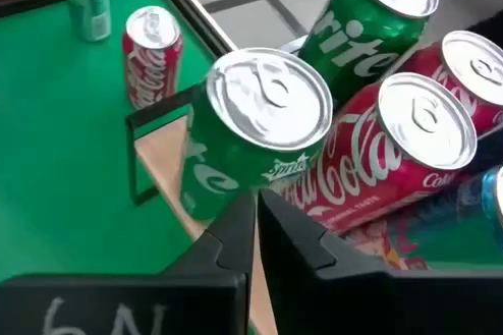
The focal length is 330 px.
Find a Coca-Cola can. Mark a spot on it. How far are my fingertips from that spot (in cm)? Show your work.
Where the fingertips would meet: at (262, 205), depth: about 10.9 cm
Coca-Cola can: at (152, 40), depth: about 32.8 cm
Forward = object depth - fingertip depth = 32.8 - 10.9 = 21.9 cm
Right of the fingertips: about -8.7 cm
Down from the fingertips: about -12.6 cm
Total distance = sqrt(forward^2 + right^2 + down^2) = sqrt(21.9^2 + (-8.7)^2 + (-12.6)^2) = 26.7 cm
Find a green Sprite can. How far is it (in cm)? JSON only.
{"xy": [371, 23], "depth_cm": 20.3}
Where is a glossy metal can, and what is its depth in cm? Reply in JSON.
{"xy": [463, 61], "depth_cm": 18.8}
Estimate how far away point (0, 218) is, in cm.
33.7
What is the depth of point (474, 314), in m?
0.035
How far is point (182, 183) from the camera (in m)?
0.207
